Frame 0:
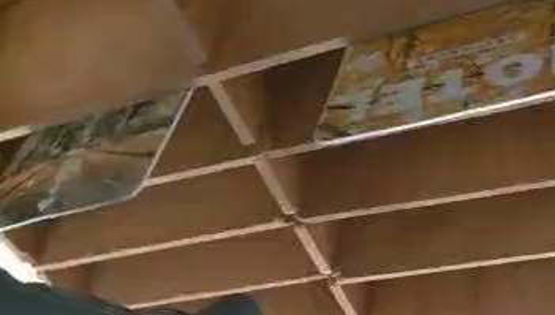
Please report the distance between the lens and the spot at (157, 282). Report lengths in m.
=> 0.230
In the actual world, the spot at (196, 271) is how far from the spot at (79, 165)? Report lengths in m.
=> 0.073
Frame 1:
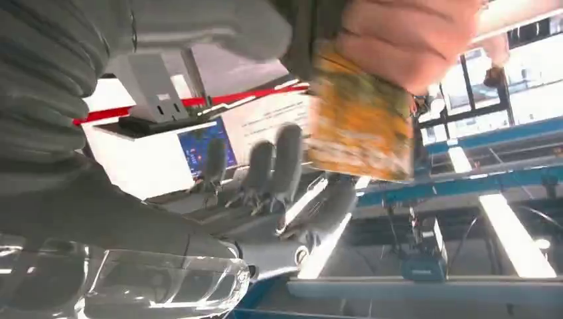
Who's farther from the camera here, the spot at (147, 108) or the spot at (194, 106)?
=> spot at (194, 106)
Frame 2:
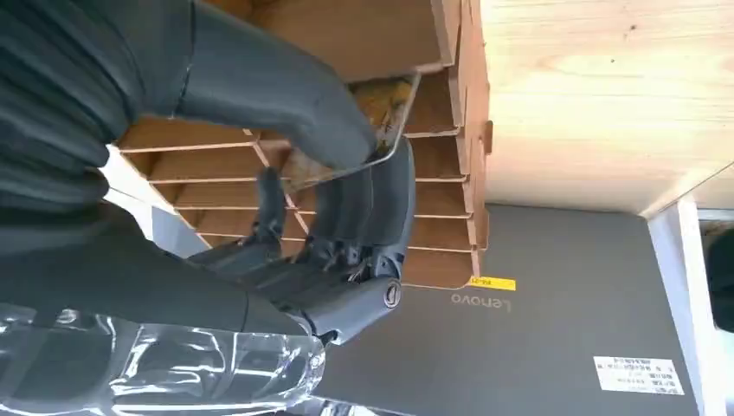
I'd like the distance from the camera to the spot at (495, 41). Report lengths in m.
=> 0.204
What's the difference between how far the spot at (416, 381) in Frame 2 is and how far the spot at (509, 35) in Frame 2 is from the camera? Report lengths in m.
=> 0.150
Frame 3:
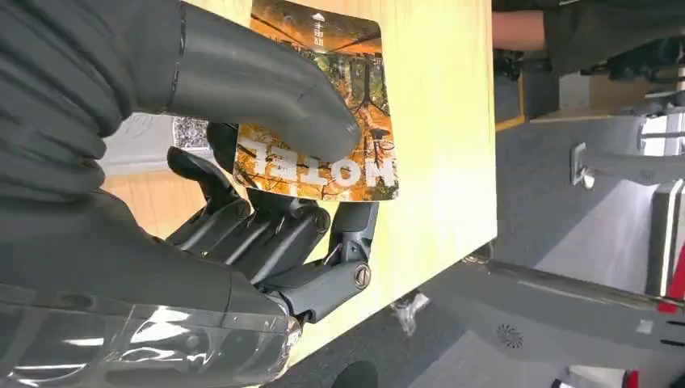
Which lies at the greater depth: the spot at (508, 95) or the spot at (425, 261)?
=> spot at (508, 95)
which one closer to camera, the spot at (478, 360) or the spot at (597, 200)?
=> spot at (478, 360)
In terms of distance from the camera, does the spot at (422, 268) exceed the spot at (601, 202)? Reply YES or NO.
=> NO
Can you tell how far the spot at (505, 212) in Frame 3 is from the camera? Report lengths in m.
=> 2.273
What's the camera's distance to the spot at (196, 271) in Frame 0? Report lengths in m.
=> 0.225
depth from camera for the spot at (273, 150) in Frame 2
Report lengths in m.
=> 0.180
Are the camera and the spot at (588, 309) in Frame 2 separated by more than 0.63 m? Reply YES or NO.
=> NO
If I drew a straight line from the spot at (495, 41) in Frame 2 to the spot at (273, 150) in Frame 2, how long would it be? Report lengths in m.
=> 0.134
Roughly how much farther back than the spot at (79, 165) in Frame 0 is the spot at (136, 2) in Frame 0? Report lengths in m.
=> 0.025
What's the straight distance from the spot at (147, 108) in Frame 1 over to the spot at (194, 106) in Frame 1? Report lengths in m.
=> 0.494
